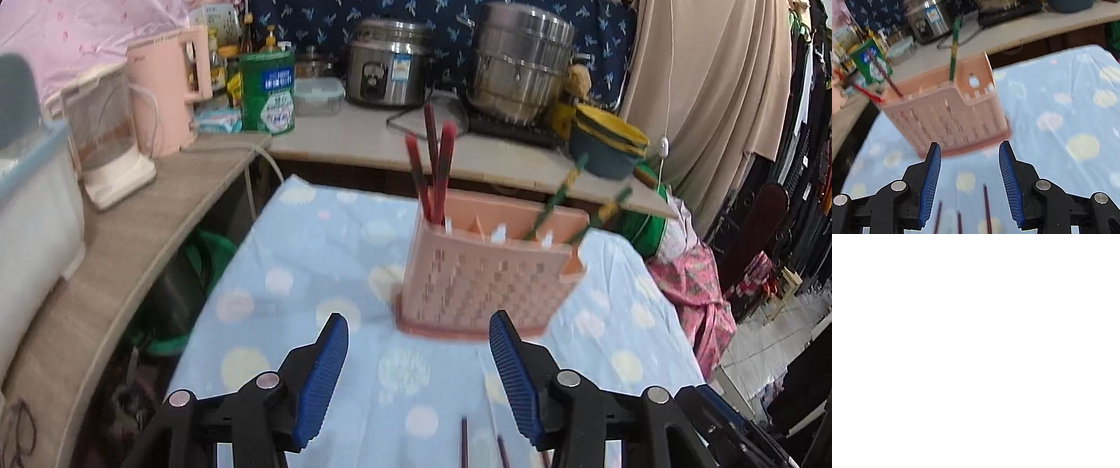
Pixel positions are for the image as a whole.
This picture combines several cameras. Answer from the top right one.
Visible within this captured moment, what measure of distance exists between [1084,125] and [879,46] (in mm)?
1102

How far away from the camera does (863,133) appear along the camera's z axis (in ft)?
2.44

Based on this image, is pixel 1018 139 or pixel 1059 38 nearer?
pixel 1018 139

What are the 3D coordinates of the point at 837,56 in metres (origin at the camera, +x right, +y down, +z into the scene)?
(-0.858, -0.355, 0.972)

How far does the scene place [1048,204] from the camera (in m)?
0.07

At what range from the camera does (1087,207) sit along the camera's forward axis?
0.07 meters

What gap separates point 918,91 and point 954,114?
3.48 inches

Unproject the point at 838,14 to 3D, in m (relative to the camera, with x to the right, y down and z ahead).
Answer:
(-0.893, -0.645, 0.931)

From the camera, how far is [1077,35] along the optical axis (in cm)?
65.7

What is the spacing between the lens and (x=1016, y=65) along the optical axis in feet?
1.69

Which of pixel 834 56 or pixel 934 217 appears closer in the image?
pixel 934 217

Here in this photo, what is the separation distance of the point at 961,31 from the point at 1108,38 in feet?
2.26

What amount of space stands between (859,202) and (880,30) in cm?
132.0

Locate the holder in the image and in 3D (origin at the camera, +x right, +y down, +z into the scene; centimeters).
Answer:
[949,114], at (-4.0, -0.3, 29.8)

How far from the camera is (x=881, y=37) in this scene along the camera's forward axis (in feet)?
3.48

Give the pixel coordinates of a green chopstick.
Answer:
(954, 50)

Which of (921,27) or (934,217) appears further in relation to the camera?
(921,27)

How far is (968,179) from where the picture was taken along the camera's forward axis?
0.31 metres

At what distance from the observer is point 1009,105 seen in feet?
1.35
